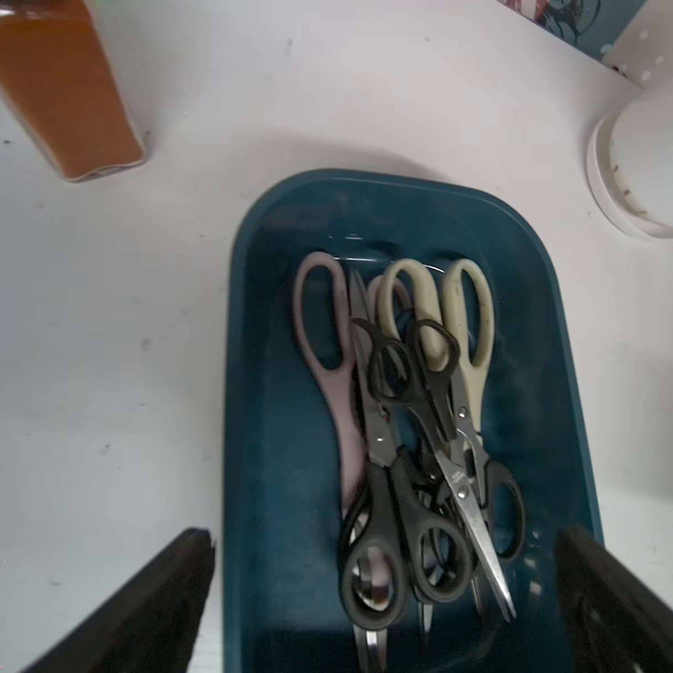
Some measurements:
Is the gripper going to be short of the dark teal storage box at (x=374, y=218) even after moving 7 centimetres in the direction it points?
Yes
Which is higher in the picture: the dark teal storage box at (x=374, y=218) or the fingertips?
The dark teal storage box at (x=374, y=218)
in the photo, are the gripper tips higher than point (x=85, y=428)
No
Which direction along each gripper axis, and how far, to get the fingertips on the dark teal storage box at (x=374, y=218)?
0.5 centimetres to the left, then 4.6 centimetres up, then 14.5 centimetres forward
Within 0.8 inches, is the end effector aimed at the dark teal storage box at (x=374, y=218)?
No
